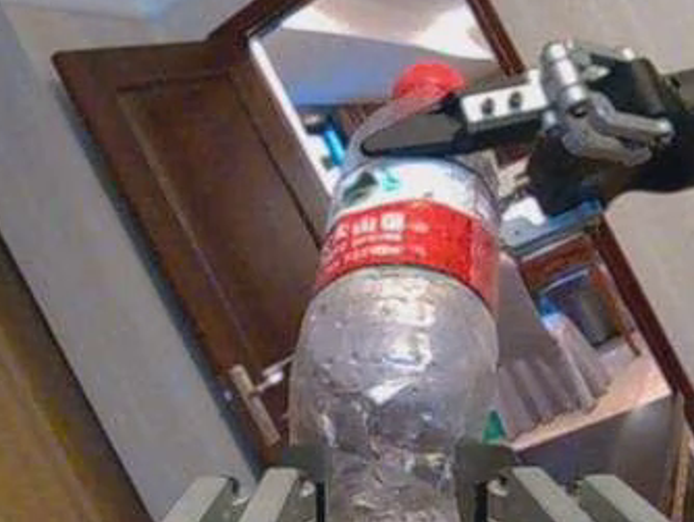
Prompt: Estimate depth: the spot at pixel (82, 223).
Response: 2360 mm

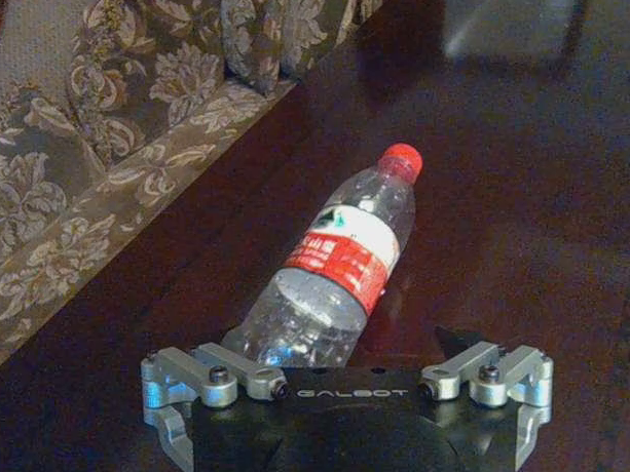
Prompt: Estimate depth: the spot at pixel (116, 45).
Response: 1179 mm

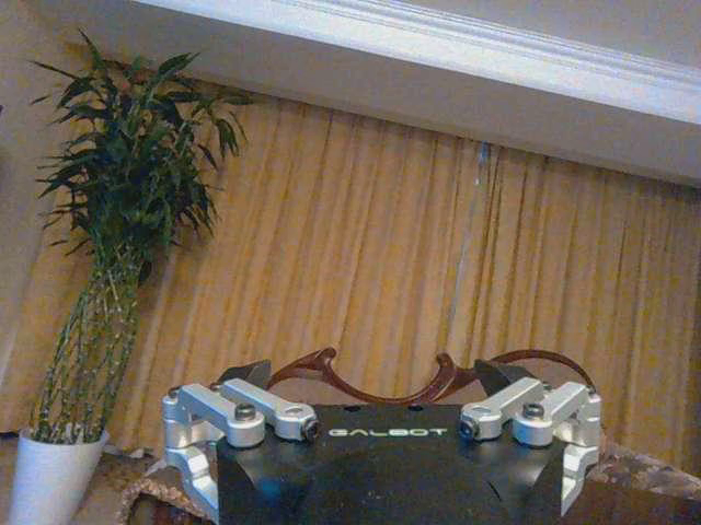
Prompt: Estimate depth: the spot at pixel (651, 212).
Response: 2785 mm

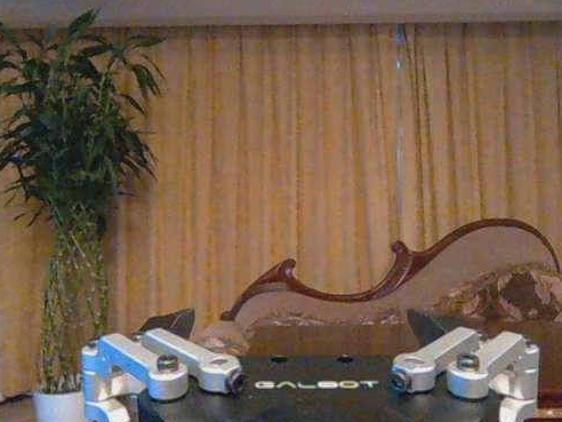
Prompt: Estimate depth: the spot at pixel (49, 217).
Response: 2495 mm

